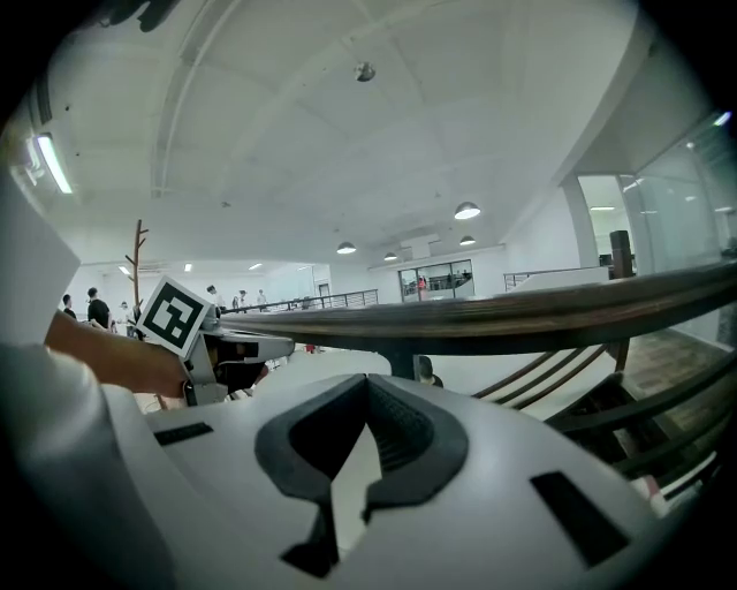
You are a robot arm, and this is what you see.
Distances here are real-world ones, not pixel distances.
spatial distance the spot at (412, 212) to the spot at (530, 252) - 3.3 meters
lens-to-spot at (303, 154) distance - 2.5 meters
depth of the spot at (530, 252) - 3.1 meters
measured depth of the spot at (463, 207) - 2.9 meters
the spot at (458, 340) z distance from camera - 0.2 meters
